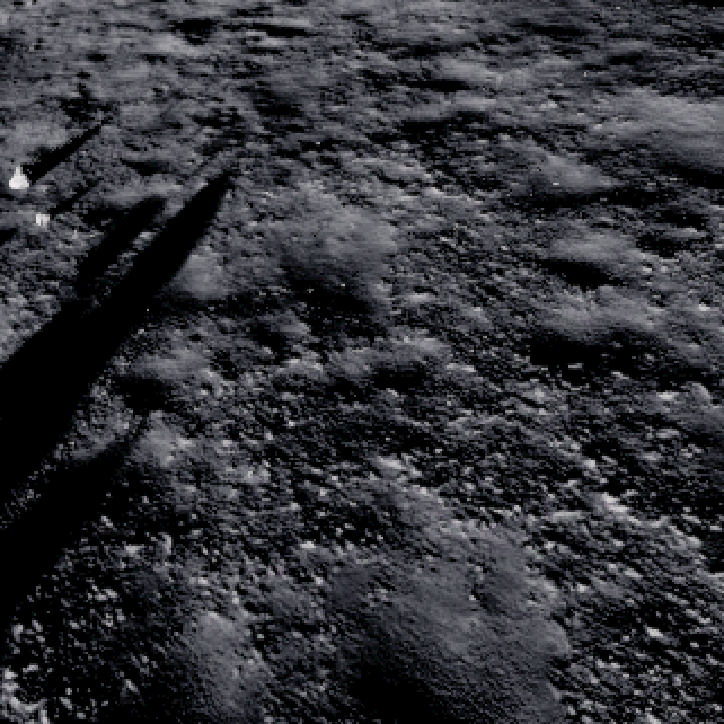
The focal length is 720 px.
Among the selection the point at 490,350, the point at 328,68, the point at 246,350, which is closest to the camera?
the point at 490,350

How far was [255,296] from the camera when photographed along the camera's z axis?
7193mm

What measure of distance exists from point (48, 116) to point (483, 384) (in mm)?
9056

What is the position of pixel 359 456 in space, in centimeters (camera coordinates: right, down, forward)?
(-2, 70, 565)

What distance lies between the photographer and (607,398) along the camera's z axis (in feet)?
18.5

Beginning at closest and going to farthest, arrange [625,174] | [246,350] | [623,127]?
[246,350], [625,174], [623,127]

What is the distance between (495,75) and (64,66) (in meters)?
8.19

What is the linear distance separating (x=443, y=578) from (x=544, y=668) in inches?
31.4

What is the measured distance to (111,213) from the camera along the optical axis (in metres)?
8.72

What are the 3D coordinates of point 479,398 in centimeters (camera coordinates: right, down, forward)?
(94, 26, 585)

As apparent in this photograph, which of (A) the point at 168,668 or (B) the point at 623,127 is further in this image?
(B) the point at 623,127

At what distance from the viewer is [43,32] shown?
1449cm

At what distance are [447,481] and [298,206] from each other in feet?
13.3

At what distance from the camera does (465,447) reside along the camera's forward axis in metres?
5.54

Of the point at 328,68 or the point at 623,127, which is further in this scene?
the point at 328,68

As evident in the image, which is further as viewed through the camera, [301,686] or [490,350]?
[490,350]

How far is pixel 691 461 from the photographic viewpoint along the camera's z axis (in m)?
5.14

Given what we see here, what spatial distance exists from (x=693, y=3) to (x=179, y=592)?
992cm

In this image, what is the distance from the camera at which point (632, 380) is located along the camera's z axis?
5712 millimetres

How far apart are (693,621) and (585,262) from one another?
3.36 meters

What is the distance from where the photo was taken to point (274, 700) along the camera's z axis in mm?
4528

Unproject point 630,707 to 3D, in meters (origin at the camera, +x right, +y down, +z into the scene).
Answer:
(1.46, 1.85, 4.19)

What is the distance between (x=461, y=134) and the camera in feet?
28.0
